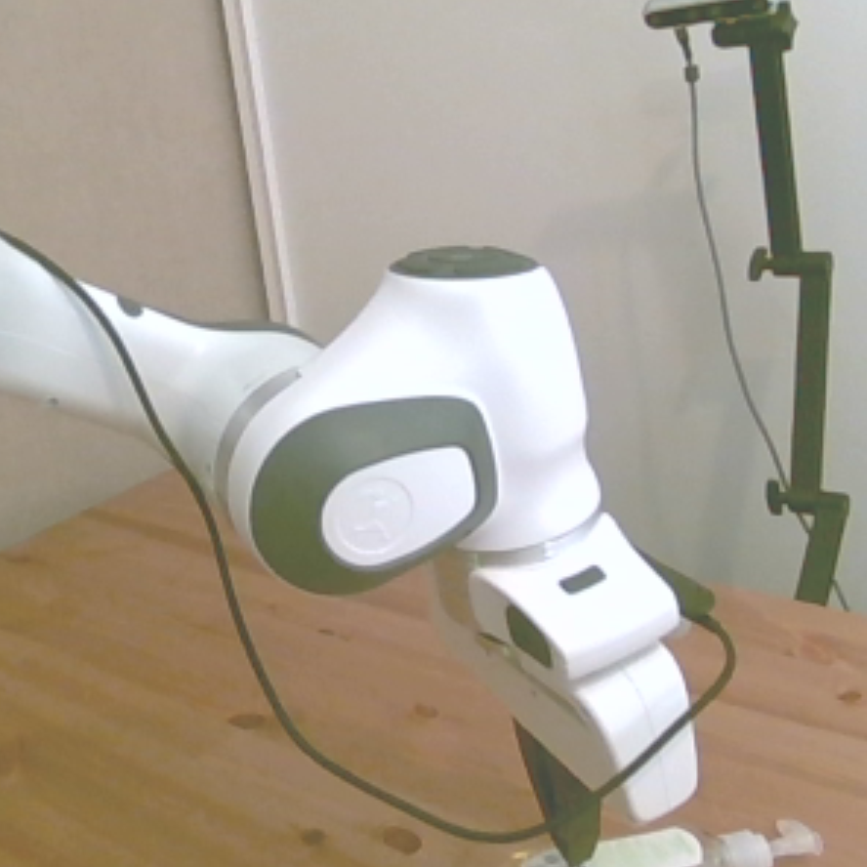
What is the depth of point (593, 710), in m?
0.495
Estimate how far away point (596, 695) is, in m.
0.495
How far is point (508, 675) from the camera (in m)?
0.592
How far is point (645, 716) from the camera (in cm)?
49.7
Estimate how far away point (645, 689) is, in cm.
49.9
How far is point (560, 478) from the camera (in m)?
0.521
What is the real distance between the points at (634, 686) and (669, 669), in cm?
1.9
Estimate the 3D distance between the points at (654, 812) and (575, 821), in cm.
11.2
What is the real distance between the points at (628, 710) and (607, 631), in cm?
3.5
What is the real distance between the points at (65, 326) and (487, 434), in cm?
19.6
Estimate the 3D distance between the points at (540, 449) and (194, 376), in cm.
17.1
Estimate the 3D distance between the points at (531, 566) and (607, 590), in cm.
3.5
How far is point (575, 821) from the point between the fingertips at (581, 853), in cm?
3.8
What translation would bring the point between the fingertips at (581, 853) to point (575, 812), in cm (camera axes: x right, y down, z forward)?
-0.9, -3.4, -2.8
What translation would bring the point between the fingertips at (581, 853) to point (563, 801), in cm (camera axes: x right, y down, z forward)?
-1.6, -4.2, -3.3
